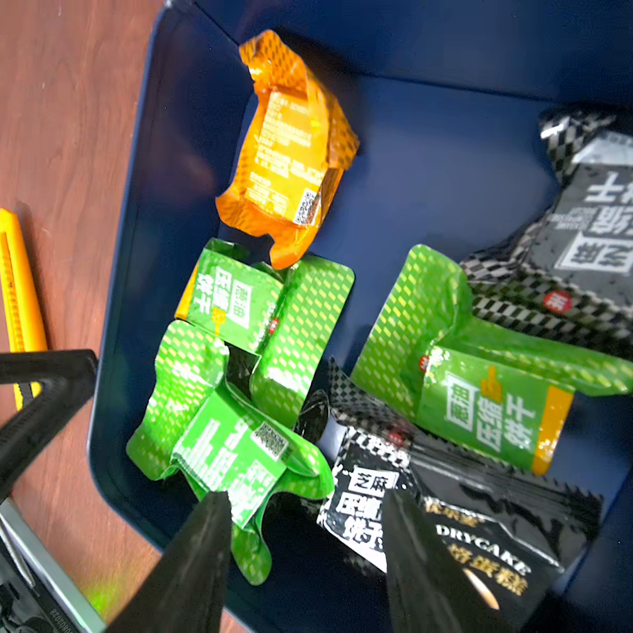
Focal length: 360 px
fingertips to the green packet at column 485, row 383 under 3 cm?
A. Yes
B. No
B

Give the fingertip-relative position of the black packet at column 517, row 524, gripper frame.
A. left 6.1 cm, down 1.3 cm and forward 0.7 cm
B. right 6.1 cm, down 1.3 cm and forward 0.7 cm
B

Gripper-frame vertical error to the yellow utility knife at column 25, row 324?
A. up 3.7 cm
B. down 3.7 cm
B

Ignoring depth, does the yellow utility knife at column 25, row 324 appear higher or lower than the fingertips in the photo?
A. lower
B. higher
B

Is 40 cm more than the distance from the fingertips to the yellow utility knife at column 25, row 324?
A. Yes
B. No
A

